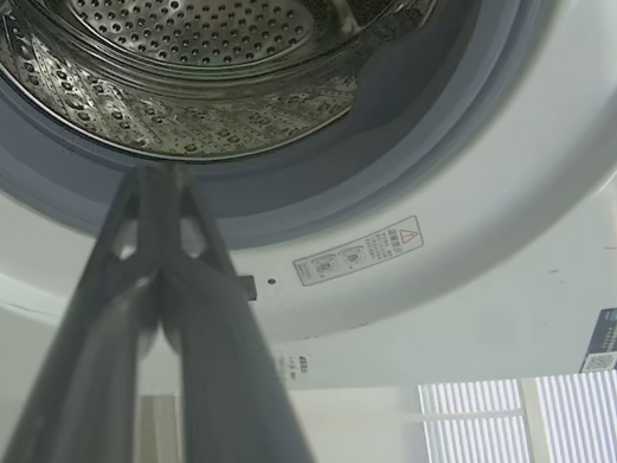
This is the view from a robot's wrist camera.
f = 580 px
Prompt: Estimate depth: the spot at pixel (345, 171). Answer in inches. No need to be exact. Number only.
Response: 14

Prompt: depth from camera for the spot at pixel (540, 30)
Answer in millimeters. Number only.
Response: 308

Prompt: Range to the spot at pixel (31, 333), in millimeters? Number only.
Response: 404

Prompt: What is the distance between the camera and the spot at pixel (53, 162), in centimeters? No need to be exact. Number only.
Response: 36

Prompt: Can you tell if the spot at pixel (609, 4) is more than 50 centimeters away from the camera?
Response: Nope

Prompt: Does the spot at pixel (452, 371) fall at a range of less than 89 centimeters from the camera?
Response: Yep

